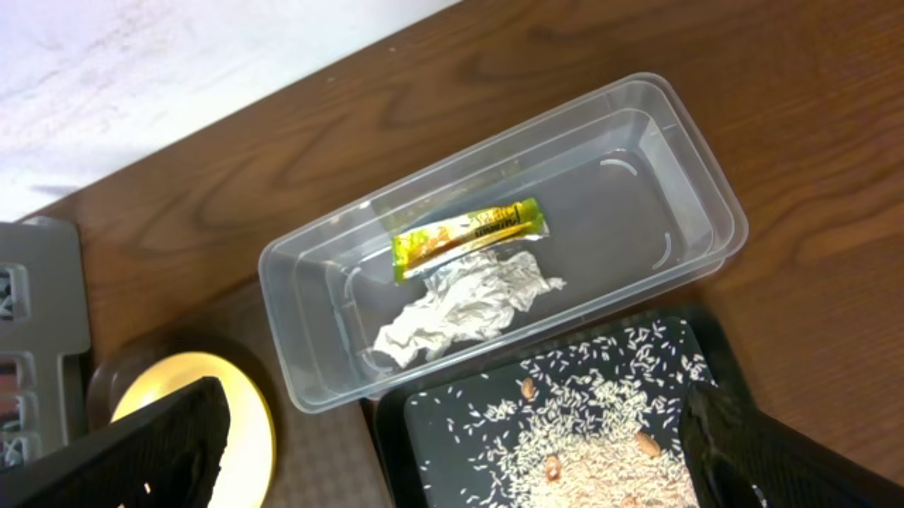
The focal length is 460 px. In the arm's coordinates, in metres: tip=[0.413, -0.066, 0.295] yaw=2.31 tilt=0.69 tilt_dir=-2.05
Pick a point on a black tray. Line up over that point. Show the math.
Black tray: at (459, 378)
Spot straight below the gripper: (550, 368)
Gap right in the picture: about -0.077 m
Gap up in the picture: about -0.010 m
Picture right, in the arm's axes = (cos(yaw), sin(yaw)) = (cos(2.31), sin(2.31)) = (-0.674, 0.739)
Picture up, in the arm's axes = (-sin(yaw), cos(yaw)) = (-0.739, -0.674)
Move = gap right * picture right + gap up * picture up = -0.077 * (-0.674, 0.739) + (-0.010) * (-0.739, -0.674) = (0.059, -0.050) m
Target = tip + move = (0.413, -0.066) + (0.059, -0.050) = (0.472, -0.116) m
Length of the move = sqrt(0.059^2 + (-0.050)^2) = 0.077 m
Already lined up (within 0.02 m)? 0.077 >= 0.02, so no
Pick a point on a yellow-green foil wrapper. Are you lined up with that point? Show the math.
Yellow-green foil wrapper: at (438, 242)
Spot straight below the gripper: (550, 368)
Gap right in the picture: about -0.088 m
Gap up in the picture: about 0.105 m
Picture right, in the arm's axes = (cos(yaw), sin(yaw)) = (cos(2.31), sin(2.31)) = (-0.674, 0.739)
Picture up, in the arm's axes = (-sin(yaw), cos(yaw)) = (-0.739, -0.674)
Move = gap right * picture right + gap up * picture up = -0.088 * (-0.674, 0.739) + 0.105 * (-0.739, -0.674) = (-0.018, -0.136) m
Target = tip + move = (0.413, -0.066) + (-0.018, -0.136) = (0.395, -0.202) m
Length of the move = sqrt((-0.018)^2 + (-0.136)^2) = 0.137 m
Lined up (within 0.02 m)? 0.137 >= 0.02, so no
